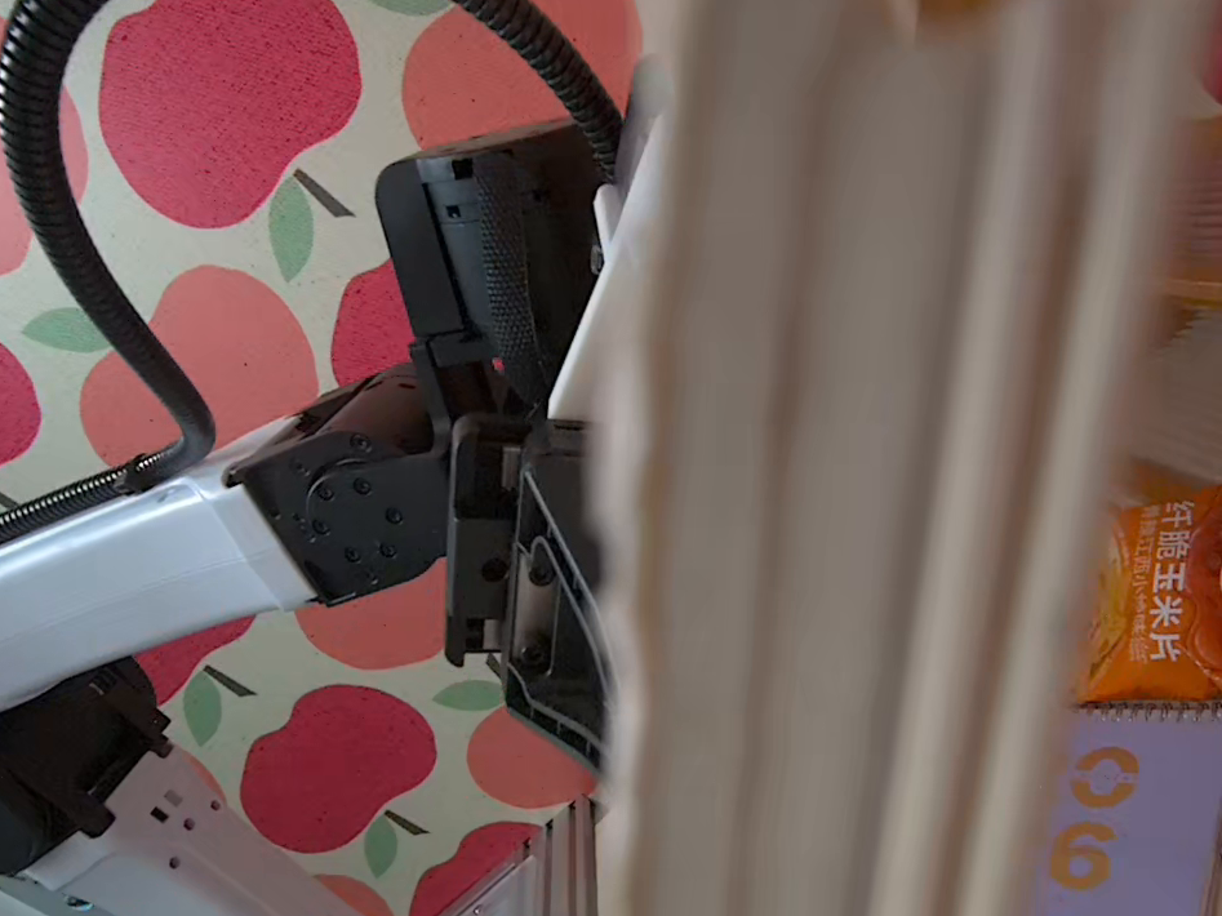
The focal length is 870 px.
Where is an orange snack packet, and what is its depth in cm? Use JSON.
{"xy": [1201, 603], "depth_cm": 45.2}
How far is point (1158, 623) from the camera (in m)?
0.467
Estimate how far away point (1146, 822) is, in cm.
42.6
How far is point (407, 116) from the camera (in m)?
0.640
